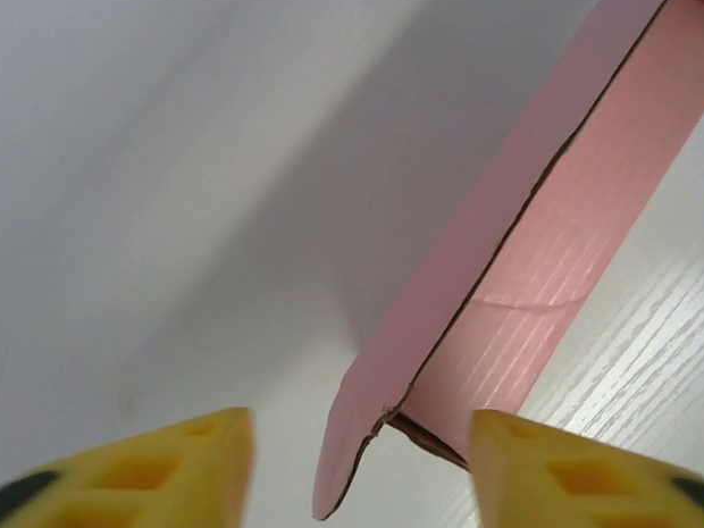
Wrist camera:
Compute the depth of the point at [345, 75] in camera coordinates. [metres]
0.24 m
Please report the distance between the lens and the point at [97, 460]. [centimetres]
7 cm
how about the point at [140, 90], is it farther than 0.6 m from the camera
No
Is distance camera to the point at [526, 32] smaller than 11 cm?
No
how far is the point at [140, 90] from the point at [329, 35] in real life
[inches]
4 in
